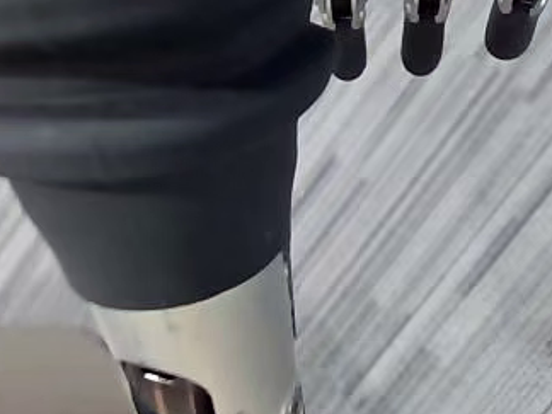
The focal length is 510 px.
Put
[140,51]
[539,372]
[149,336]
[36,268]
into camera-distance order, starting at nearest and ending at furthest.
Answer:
[140,51] < [149,336] < [539,372] < [36,268]

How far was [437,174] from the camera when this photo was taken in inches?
26.53

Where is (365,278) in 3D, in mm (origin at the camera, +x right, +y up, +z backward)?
(124, -98, -708)

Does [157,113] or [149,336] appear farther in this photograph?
[149,336]

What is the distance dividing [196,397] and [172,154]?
1.80 inches

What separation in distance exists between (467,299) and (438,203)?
0.129 meters

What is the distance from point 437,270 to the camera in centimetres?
64.5

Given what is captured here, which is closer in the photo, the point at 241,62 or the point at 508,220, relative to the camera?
the point at 241,62

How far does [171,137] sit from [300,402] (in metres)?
0.074

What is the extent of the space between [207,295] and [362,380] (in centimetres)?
64.7

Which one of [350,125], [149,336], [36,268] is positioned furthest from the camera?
[36,268]

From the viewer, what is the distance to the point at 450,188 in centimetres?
65.6

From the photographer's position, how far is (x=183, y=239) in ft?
0.241

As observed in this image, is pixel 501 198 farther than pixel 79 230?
Yes

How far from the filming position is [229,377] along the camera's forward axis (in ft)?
0.294

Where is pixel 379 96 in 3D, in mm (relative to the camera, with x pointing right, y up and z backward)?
(157, 170, -764)

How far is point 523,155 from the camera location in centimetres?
60.3

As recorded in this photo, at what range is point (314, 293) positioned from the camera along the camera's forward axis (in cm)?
75.6

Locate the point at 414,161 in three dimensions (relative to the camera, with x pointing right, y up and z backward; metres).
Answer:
(0.195, 0.064, -0.701)

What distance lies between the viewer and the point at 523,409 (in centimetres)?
54.8

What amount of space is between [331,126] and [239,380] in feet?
2.429

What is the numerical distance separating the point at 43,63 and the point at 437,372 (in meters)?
0.638

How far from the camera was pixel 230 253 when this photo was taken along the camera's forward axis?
0.254ft
